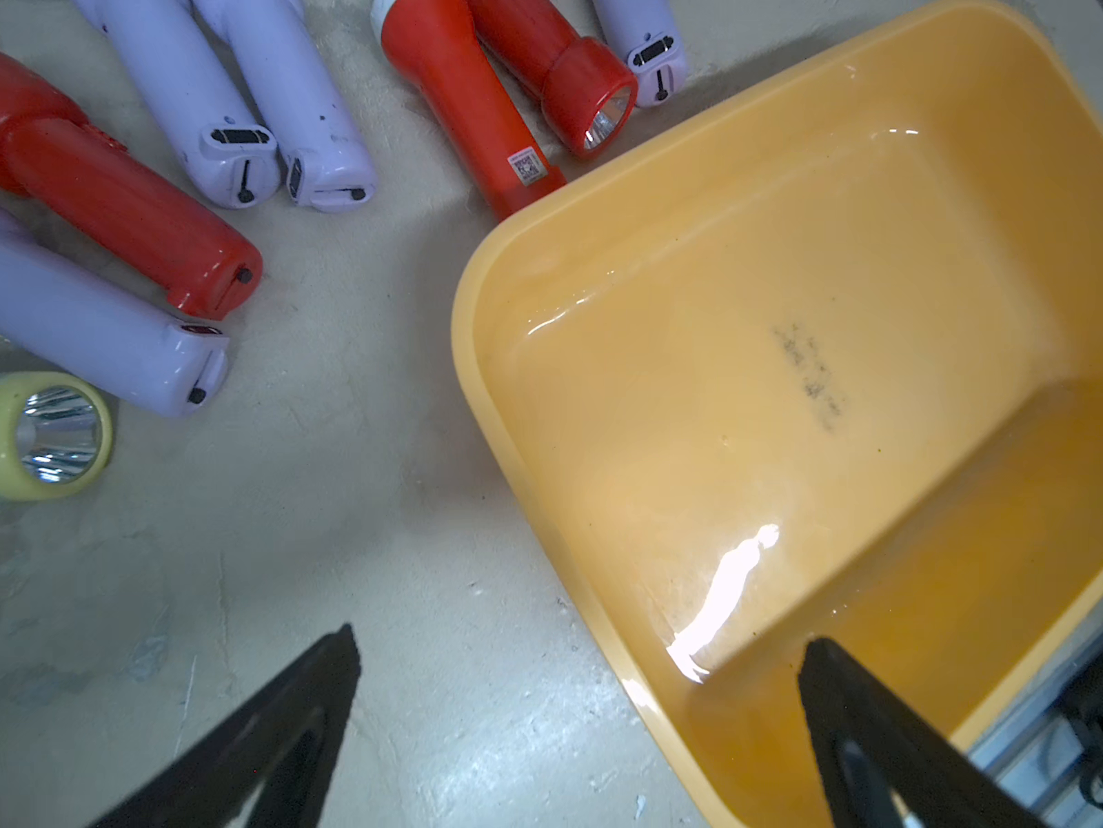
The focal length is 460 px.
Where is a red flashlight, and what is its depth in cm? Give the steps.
Pixel: (123, 211)
Endpoints: (65, 218), (116, 141)
Apparent span = √((116 − 65)² + (218 − 141)²) = 92 px
Actual span ≈ 3.6 cm
Distance from the camera = focal length × actual span / apparent span = 460 × 3.6 / 92 = 18.0 cm
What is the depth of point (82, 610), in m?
0.189
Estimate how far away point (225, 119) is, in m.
0.196
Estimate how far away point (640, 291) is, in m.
0.250
